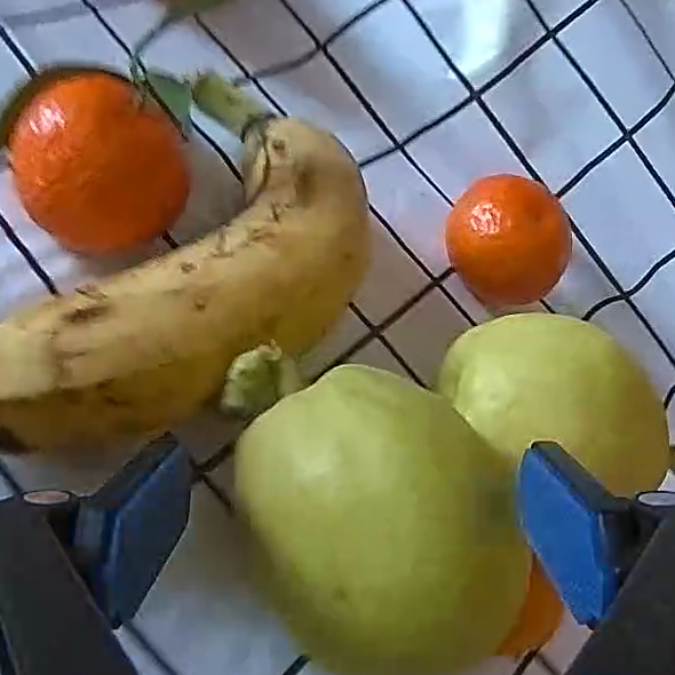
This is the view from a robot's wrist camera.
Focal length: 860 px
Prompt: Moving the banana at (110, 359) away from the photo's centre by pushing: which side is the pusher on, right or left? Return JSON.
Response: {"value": "right"}

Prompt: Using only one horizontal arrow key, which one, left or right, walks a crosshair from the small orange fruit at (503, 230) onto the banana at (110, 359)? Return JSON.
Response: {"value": "left"}

